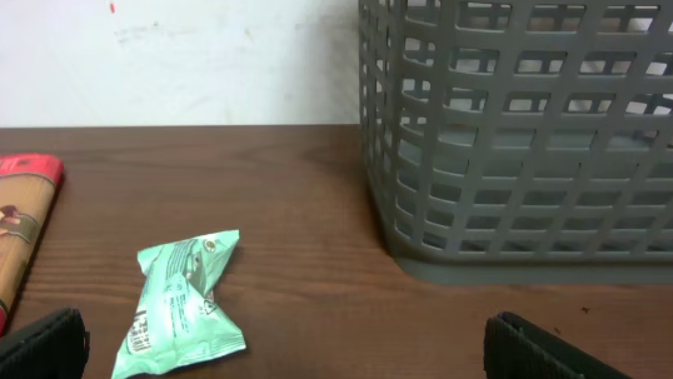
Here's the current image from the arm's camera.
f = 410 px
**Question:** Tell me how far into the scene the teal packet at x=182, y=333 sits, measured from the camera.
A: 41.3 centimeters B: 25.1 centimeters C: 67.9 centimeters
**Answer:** B: 25.1 centimeters

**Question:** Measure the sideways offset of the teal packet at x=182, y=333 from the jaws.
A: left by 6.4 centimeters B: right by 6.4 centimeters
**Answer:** A: left by 6.4 centimeters

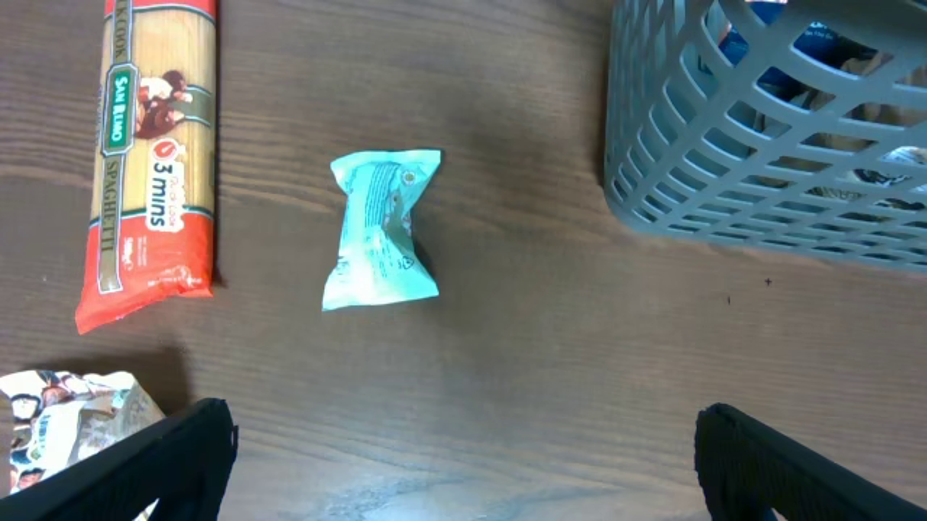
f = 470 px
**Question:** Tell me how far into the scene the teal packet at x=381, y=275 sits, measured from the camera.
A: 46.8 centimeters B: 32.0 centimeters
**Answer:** B: 32.0 centimeters

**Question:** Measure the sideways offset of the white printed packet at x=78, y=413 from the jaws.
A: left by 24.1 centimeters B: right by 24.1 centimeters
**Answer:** A: left by 24.1 centimeters

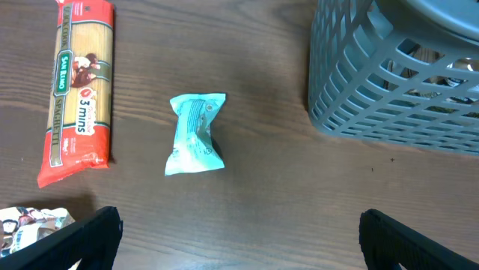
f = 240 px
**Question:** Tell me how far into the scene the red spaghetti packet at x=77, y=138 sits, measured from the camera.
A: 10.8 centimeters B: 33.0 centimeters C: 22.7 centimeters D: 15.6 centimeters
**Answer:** B: 33.0 centimeters

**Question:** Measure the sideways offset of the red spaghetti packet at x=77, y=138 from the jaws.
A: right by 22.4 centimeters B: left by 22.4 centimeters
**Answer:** B: left by 22.4 centimeters

